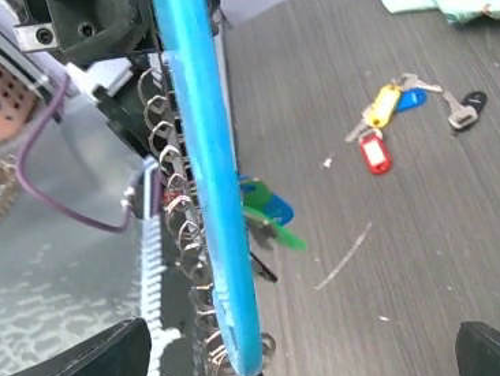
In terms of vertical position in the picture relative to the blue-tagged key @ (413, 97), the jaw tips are further down.
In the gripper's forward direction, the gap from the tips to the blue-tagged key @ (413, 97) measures 39.5 cm.
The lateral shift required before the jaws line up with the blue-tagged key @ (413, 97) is 10.6 cm to the right.
